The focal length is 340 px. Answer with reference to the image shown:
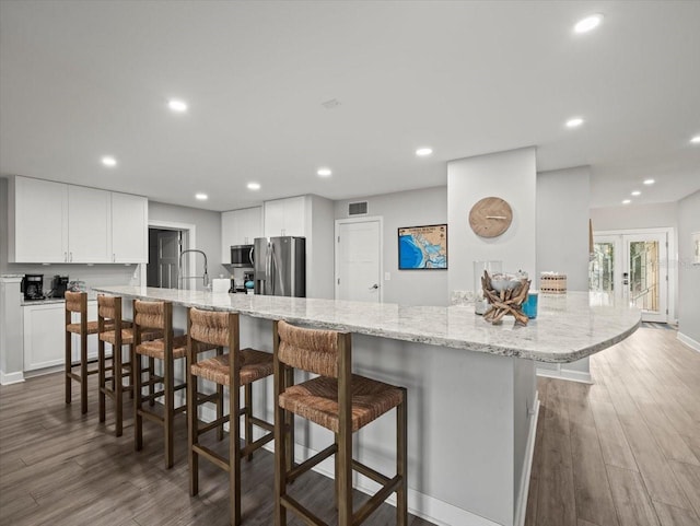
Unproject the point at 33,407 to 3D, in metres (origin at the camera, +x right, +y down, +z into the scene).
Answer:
(-2.83, 1.29, 3.07)

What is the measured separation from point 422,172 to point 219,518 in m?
3.68

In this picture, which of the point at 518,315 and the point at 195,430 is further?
the point at 195,430

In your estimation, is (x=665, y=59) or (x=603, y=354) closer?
(x=665, y=59)

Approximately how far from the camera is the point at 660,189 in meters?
5.14

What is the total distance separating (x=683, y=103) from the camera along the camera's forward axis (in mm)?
2324

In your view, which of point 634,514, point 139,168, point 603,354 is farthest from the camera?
point 603,354

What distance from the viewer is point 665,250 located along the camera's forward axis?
698cm

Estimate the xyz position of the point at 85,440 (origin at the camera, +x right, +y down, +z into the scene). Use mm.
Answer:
(-1898, 1273, 2461)

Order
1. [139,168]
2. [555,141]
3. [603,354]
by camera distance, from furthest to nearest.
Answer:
[603,354], [139,168], [555,141]

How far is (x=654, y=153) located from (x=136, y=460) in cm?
513

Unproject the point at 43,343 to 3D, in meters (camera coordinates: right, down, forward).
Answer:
(-3.64, 0.96, 4.07)

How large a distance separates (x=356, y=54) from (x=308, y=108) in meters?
0.70

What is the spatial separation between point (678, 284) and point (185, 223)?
30.1 feet

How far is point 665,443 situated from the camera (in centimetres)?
247

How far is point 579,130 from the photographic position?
2805 mm

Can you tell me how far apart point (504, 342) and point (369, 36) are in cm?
151

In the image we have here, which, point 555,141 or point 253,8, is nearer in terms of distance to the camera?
point 253,8

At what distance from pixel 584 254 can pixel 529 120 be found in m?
1.98

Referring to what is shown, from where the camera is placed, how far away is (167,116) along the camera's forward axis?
2498 mm

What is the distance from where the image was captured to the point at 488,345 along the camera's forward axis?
1072 millimetres

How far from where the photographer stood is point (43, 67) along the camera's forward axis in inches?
73.5

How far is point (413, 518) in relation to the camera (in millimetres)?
1674
